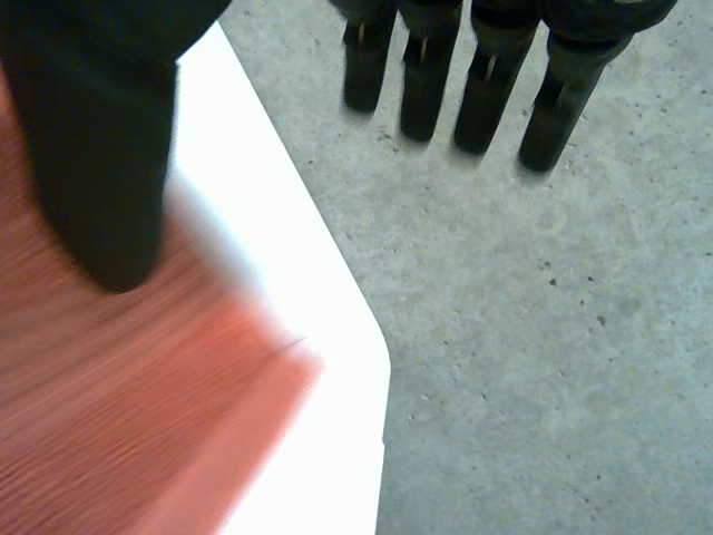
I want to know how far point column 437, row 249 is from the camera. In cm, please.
51.0 centimeters

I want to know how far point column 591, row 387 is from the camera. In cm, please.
53.6 centimeters

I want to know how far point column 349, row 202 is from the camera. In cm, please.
50.9 centimeters

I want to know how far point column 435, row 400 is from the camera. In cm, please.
57.4 centimeters

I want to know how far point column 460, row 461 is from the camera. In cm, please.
59.9 centimeters

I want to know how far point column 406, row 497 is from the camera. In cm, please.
63.2 centimeters

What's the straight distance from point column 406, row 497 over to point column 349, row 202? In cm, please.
43.5 centimeters

